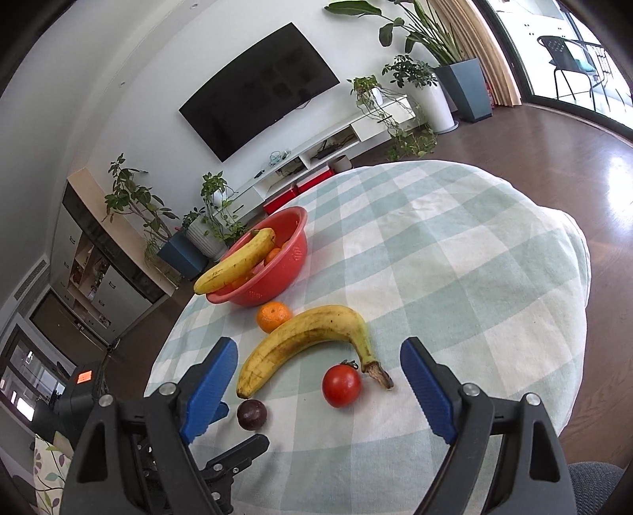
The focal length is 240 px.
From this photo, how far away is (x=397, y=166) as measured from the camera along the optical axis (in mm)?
397

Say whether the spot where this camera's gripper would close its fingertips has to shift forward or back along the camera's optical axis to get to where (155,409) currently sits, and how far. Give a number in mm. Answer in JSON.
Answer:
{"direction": "back", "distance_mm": 72}

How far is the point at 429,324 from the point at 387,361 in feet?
0.136

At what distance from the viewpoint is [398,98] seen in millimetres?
1426

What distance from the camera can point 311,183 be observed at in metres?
2.028

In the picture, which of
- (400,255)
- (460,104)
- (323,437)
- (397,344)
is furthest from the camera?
(460,104)

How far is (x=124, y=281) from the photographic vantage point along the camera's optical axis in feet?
8.567

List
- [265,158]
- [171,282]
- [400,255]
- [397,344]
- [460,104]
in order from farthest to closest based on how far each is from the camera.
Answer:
[171,282] > [265,158] > [460,104] > [400,255] > [397,344]

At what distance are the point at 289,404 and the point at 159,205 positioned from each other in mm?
2801

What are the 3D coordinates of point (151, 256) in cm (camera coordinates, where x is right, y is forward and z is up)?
(-202.0, 244.0, 22.6)

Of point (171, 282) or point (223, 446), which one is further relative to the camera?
point (171, 282)

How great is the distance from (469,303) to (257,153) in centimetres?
230.8

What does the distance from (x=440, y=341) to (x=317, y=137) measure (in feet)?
6.750

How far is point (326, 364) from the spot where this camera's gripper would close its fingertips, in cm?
8.1

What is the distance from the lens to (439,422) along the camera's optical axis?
0.065 m

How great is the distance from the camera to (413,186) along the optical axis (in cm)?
31.9

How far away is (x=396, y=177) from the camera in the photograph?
1.208 feet

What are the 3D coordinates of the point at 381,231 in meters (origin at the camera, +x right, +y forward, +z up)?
(0.078, 0.286, 0.053)

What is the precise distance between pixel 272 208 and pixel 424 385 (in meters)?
2.272

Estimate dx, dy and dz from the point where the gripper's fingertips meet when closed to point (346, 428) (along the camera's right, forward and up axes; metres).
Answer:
(0.019, 0.016, -0.071)

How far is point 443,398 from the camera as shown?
2.61 inches

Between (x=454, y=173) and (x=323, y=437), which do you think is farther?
(x=454, y=173)

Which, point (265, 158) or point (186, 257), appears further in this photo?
point (186, 257)

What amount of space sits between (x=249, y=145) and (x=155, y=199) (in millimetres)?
1233

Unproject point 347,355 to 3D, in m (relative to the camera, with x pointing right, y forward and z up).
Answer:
(0.025, 0.191, -0.067)

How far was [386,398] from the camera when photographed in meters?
0.146

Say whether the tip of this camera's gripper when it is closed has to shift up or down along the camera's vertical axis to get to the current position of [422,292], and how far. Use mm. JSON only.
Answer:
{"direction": "up", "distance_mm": 22}
